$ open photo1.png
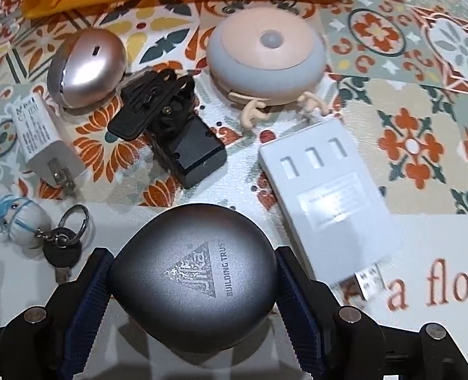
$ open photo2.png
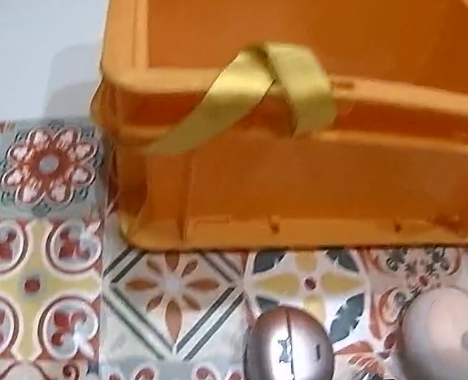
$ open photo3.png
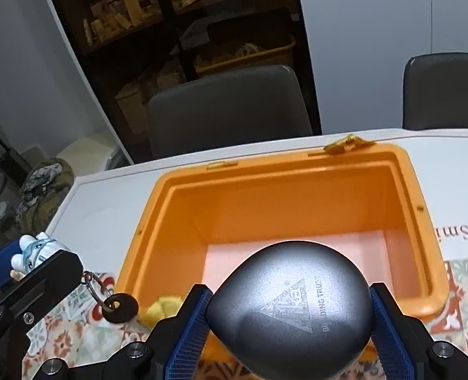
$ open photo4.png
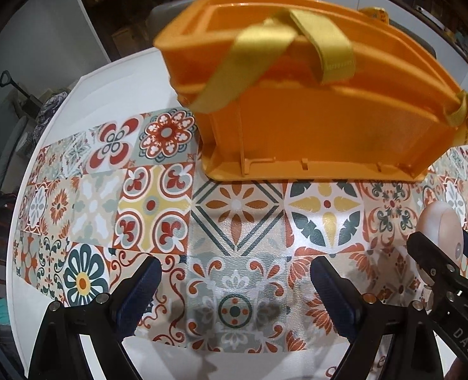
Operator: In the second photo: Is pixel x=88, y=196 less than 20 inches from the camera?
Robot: yes
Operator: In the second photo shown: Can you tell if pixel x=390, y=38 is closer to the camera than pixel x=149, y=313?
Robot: no
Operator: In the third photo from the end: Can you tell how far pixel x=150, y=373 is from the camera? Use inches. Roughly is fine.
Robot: 10 inches
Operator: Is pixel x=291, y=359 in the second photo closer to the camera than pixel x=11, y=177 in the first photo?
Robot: no
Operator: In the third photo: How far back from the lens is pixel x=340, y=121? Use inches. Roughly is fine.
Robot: 38 inches
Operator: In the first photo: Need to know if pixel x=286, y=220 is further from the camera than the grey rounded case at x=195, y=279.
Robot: yes
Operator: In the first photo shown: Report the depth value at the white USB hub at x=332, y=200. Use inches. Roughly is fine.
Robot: 6 inches
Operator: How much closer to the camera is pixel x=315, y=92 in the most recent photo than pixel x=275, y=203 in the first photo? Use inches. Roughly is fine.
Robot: 3 inches
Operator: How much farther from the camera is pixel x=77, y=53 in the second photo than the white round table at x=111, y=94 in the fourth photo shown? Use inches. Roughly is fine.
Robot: 4 inches
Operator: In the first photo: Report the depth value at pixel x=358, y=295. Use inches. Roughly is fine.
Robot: 6 inches
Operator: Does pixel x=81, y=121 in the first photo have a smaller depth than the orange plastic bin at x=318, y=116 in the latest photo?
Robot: no
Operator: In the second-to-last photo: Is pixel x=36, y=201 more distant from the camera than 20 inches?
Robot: yes
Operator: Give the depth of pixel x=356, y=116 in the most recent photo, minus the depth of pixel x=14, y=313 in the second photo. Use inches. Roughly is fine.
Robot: -6 inches
